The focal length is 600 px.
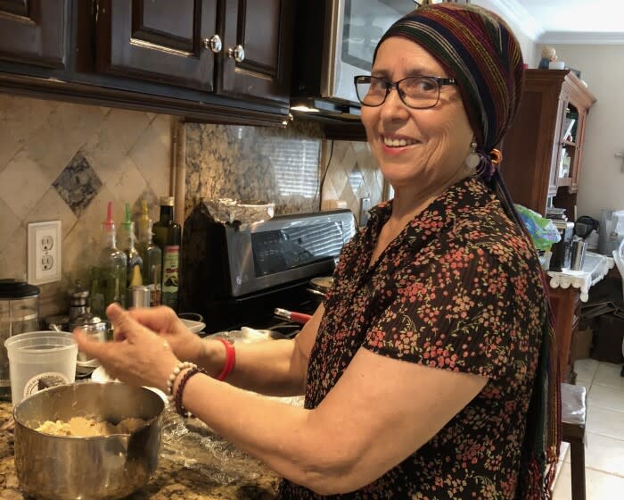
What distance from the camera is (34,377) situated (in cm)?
108

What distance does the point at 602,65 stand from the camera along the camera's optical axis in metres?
5.28

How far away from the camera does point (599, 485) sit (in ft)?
9.54

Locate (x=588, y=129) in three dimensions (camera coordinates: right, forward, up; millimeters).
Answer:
(2473, 5336, 1071)

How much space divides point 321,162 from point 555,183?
2.34 metres

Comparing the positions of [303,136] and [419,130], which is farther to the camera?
[303,136]

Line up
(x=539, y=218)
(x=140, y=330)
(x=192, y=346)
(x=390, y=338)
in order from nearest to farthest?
(x=390, y=338) → (x=140, y=330) → (x=192, y=346) → (x=539, y=218)

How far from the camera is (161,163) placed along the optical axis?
5.63 ft

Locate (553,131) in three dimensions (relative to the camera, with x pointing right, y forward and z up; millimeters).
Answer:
(1560, 3863, 764)

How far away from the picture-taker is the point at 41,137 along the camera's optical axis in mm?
1359

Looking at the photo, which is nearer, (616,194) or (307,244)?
(307,244)

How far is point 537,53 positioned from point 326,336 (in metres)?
5.43

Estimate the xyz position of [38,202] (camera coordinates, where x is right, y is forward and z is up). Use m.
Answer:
(-0.63, 1.38, 0.11)

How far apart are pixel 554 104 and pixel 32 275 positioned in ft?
11.4

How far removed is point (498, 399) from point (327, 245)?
5.05ft

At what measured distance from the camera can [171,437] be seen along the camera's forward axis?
3.46ft

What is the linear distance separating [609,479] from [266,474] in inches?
104

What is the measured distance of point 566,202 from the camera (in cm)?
527

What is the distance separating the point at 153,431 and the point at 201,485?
122 millimetres

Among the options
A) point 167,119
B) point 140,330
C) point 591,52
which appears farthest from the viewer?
point 591,52

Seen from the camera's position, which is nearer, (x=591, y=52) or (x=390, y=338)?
(x=390, y=338)

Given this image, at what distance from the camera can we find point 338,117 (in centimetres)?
218

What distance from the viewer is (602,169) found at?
532 centimetres
